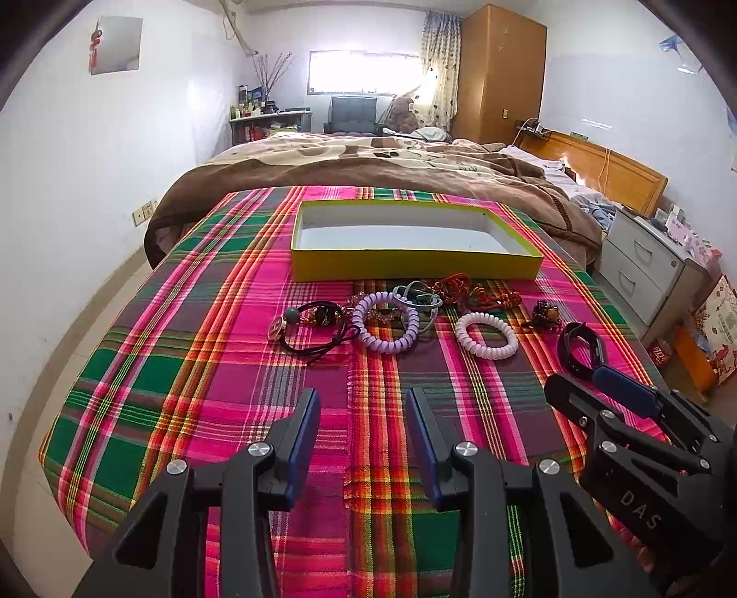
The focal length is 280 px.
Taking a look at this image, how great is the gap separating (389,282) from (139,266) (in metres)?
1.640

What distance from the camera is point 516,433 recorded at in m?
0.154

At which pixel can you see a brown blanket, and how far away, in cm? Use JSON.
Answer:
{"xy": [369, 166], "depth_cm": 88.3}

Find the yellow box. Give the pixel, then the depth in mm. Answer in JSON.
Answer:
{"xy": [415, 267], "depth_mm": 265}

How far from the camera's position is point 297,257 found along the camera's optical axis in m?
0.242

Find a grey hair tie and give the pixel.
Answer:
(422, 299)

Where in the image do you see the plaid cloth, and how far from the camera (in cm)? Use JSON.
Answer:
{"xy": [184, 377], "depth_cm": 17.0}

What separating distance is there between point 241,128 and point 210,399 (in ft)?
9.669

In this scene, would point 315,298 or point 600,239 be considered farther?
point 600,239

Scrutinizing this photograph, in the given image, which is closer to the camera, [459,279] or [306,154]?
[459,279]

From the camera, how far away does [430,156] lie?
1.095m

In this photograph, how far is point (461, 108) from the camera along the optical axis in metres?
2.054

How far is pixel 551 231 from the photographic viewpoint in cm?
81.6

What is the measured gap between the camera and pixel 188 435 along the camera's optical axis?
13.9cm

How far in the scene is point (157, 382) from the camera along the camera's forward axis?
0.163 metres

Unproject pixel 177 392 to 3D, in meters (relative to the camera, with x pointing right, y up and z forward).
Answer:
(-0.129, -0.049, 0.161)

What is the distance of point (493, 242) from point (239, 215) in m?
0.384

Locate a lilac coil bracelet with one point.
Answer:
(389, 322)

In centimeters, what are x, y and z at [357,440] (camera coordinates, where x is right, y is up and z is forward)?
(-0.4, -6.7, 15.1)

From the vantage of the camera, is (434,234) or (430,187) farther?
(430,187)

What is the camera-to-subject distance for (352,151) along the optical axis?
1060 mm

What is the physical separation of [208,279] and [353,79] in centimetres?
306.4
